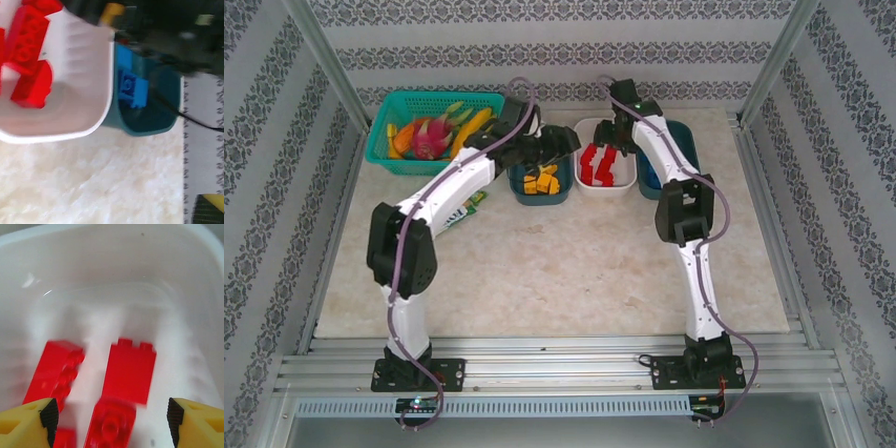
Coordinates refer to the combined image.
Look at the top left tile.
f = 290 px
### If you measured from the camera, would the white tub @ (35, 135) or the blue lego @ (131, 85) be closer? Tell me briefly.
I'd say the white tub.

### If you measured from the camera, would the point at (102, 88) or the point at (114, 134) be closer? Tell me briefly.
I'd say the point at (102, 88).

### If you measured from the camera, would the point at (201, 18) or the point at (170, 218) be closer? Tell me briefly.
I'd say the point at (201, 18).

